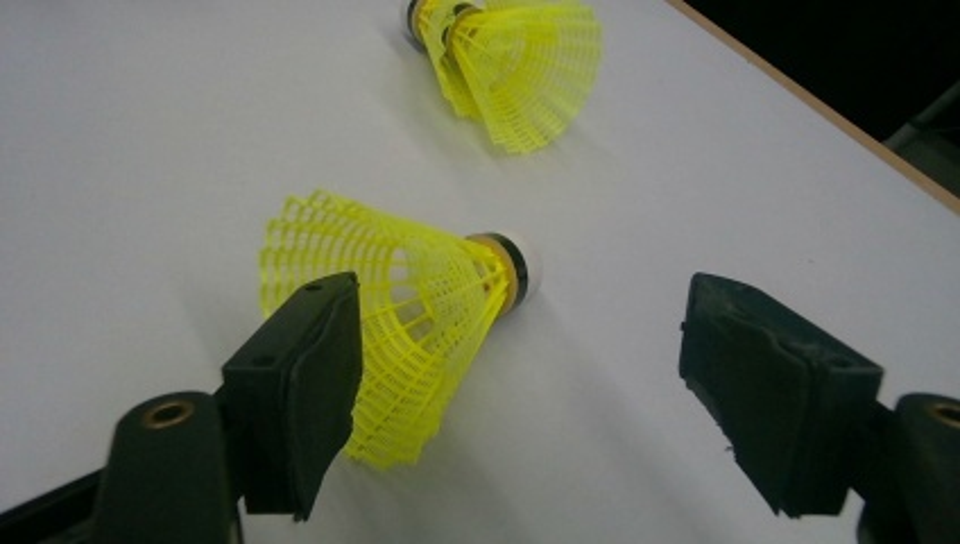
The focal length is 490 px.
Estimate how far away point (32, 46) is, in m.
0.179
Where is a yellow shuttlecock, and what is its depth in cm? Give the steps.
Pixel: (515, 85)
Edges: (438, 77), (594, 77)
Size in pixels = 594 − 438 = 156 px
Real size ≈ 7.1 cm
Distance = focal length × real size / size in pixels = 490 × 7.1 / 156 = 22.3 cm
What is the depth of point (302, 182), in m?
0.177
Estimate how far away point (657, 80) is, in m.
0.317
